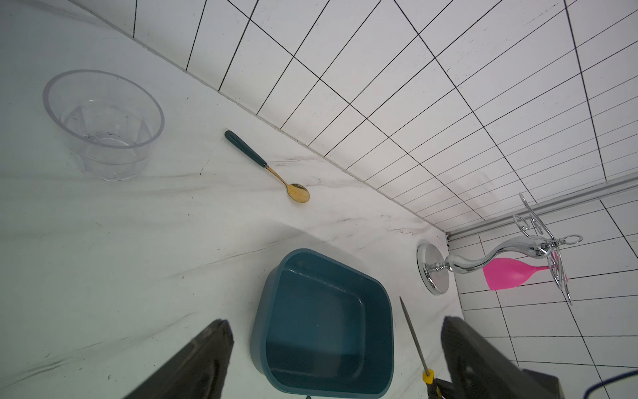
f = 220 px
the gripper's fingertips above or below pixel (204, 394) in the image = above
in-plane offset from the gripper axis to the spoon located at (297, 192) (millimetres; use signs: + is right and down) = (-64, 104)
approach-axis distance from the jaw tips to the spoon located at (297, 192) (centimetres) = 35.3
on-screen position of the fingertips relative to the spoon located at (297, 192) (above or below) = below
